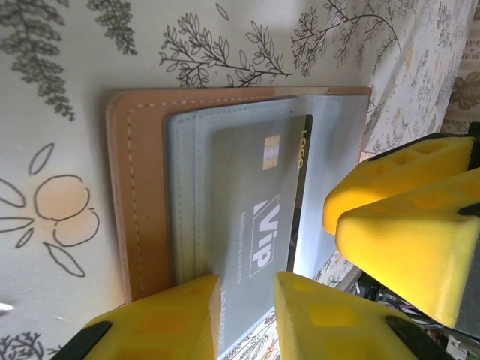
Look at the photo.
How far must you still advance to be level with the grey VIP card near (251, 226) in centimeters? Answer: 1.7
How should I move — left/right, up/down — so the gripper aims at the open card holder near (143, 188) in centimeters? Count left and down as positive. Answer: (2.5, -4.0)
How much should the claw move across and up or down to aim at the grey VIP card near (251, 226) in centimeters? Positive means left and down. Answer: (-0.1, -1.2)
